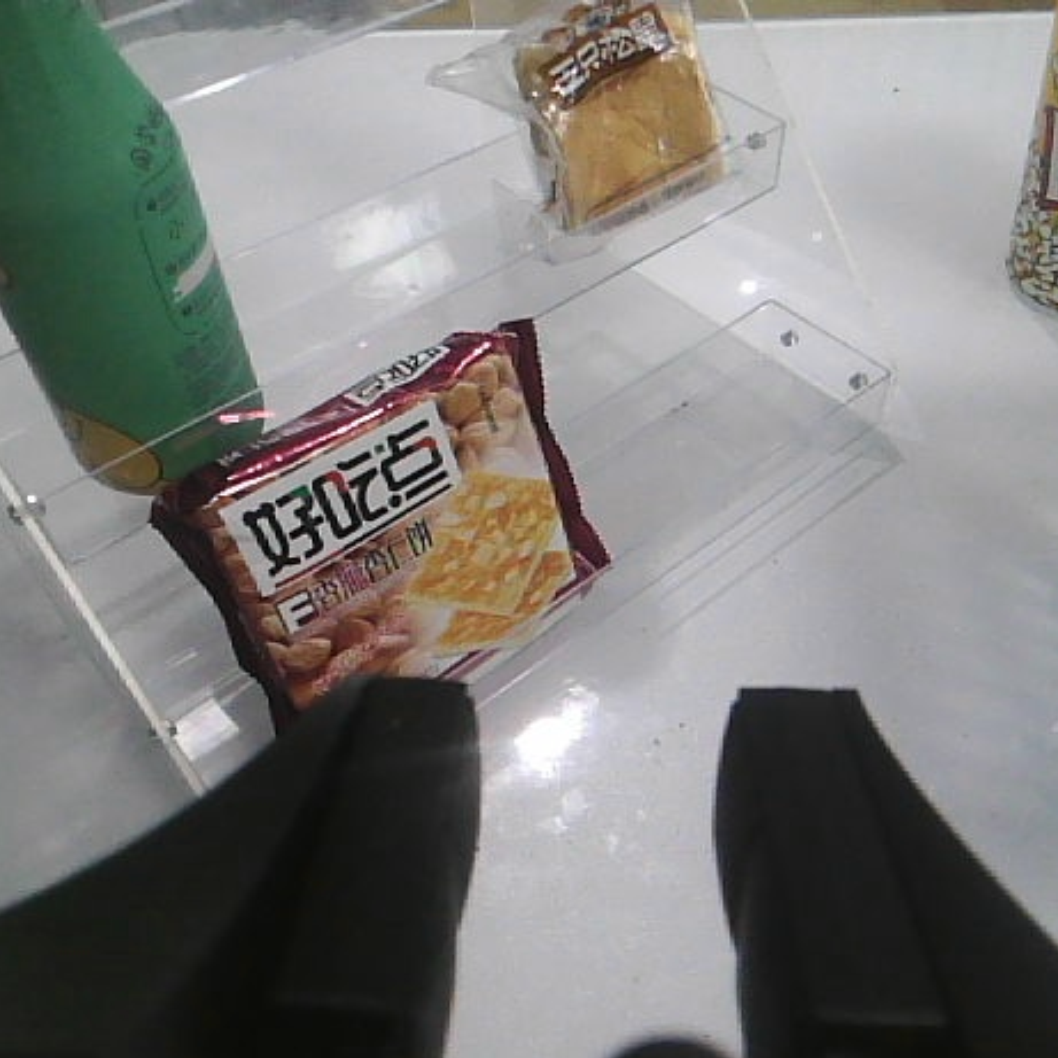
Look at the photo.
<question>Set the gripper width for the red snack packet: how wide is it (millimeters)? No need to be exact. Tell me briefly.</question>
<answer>The width of the red snack packet is 136 mm.</answer>
